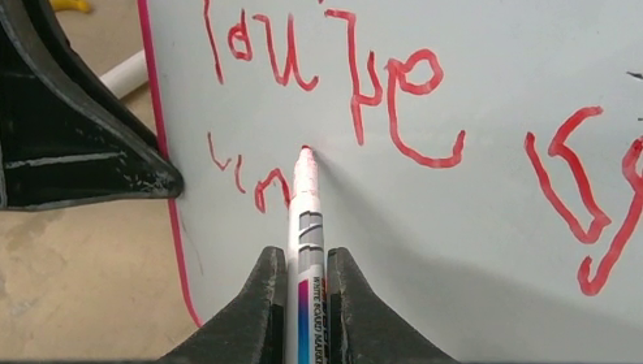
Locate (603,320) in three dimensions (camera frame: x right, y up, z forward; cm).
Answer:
(7.0, -3.5, 14.0)

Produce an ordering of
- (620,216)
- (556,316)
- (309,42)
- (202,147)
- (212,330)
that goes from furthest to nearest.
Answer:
(202,147), (309,42), (556,316), (620,216), (212,330)

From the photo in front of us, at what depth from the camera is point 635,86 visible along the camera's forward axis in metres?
0.116

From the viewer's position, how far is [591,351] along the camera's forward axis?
0.480ft

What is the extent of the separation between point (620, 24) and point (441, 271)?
0.088 m

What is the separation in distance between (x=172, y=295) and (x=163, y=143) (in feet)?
0.487

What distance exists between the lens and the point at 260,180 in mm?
231

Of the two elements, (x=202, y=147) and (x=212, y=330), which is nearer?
(x=212, y=330)

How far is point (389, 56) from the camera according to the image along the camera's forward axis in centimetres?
15.9

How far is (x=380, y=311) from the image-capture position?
0.346ft

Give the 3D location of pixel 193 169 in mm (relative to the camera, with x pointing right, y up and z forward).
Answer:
(-62, 6, 271)

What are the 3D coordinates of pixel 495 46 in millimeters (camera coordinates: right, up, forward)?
(41, 32, 136)

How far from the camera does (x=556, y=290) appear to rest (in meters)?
0.147

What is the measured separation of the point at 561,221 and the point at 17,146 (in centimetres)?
22.2

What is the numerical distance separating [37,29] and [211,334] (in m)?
0.217

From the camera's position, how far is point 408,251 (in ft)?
0.597

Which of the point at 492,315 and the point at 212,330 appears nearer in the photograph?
the point at 212,330

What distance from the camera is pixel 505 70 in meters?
0.136

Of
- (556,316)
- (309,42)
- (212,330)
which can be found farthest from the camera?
(309,42)

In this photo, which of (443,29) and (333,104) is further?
(333,104)

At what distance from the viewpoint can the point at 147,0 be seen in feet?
0.796

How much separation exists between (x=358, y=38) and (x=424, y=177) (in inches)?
1.76

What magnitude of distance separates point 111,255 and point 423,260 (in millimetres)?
314
